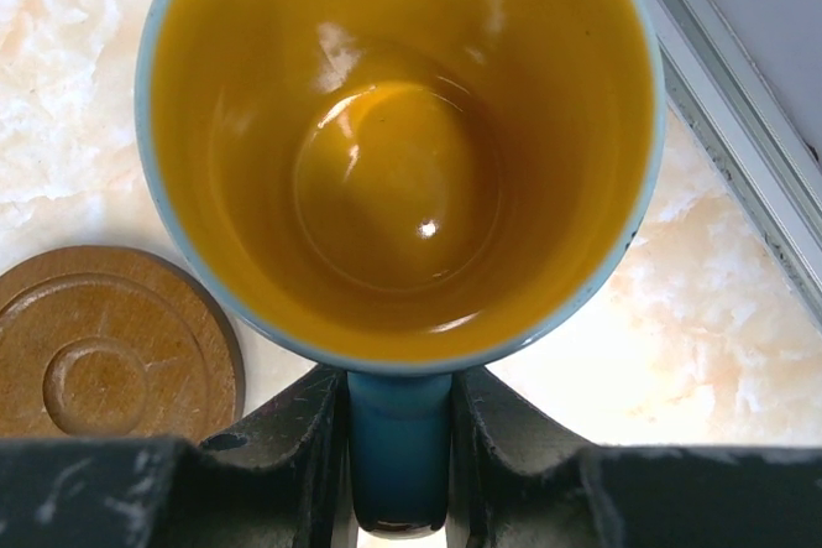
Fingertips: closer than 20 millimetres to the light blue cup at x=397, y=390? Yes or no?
no
